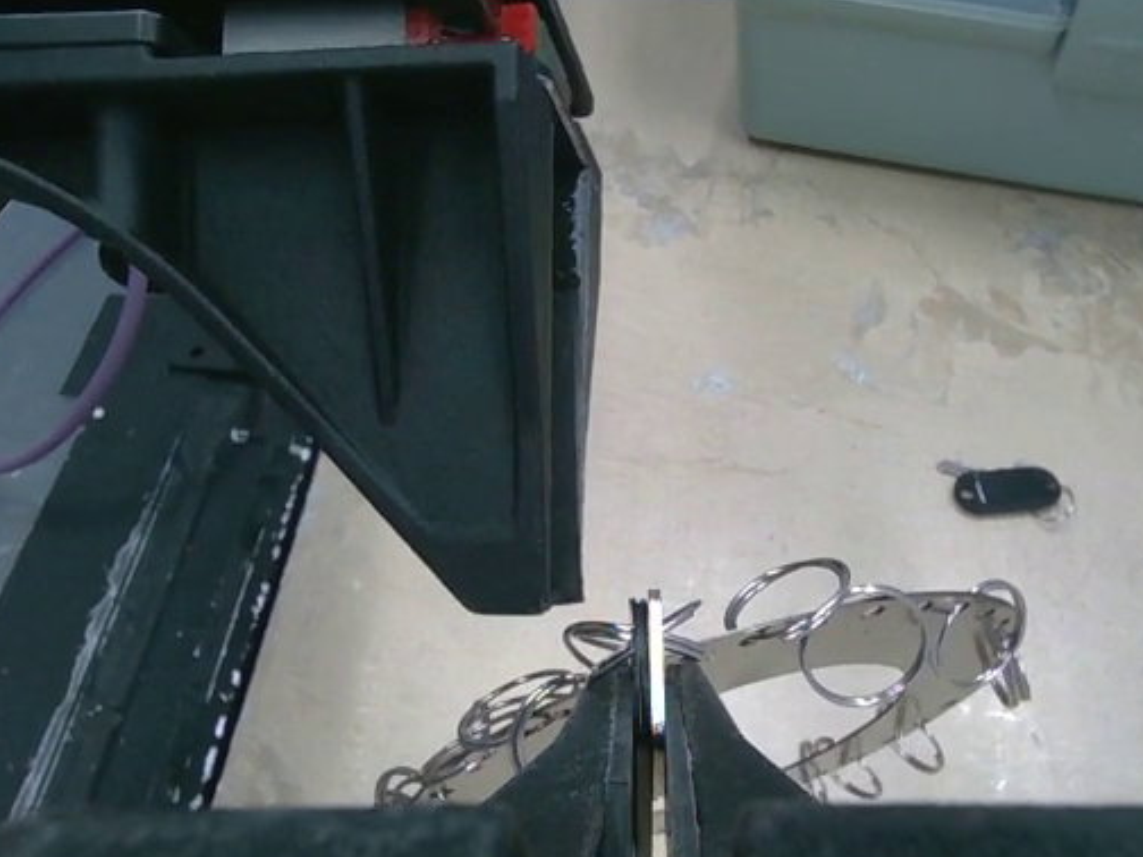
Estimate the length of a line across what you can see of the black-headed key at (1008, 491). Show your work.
Actual size ≈ 5.1 cm
Opposite edges: (953, 494), (1064, 489)
Size in the image = √((1064 − 953)² + (494 − 489)²) = 111 px
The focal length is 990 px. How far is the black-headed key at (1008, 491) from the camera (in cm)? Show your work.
Distance = focal length × actual size ÷ size in the image = 990 × 5.1 ÷ 111 = 45.5 cm
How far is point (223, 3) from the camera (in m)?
0.145
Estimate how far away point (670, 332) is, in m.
0.501
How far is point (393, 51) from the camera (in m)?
0.131
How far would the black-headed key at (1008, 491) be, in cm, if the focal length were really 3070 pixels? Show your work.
Distance = focal length × actual size ÷ size in the image = 3070 × 5.1 ÷ 111 = 141.1 cm
